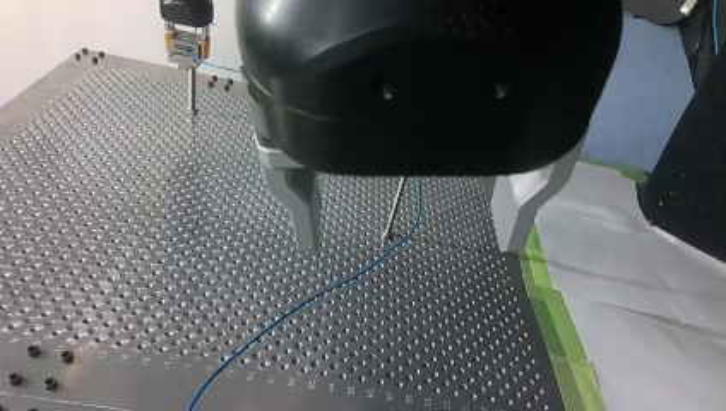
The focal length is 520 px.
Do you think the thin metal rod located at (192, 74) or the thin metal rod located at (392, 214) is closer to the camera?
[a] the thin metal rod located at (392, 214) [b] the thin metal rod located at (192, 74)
[a]
